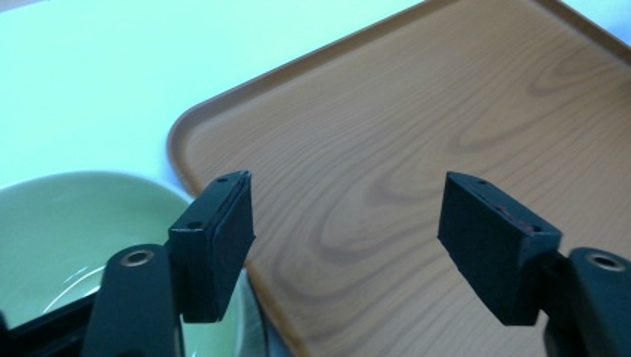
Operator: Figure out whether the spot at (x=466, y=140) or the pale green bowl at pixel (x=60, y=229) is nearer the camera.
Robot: The pale green bowl at pixel (x=60, y=229).
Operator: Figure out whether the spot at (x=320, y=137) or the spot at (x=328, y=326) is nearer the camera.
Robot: The spot at (x=328, y=326).
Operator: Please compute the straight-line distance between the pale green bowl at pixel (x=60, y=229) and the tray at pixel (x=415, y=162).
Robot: 0.201 m.
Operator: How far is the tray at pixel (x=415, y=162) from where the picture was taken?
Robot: 0.223 m.
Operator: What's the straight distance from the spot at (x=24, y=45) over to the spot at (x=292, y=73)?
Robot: 0.194 m.
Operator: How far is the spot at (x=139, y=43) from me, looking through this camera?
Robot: 0.246 m.
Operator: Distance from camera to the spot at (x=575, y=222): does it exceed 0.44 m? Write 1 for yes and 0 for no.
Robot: 0
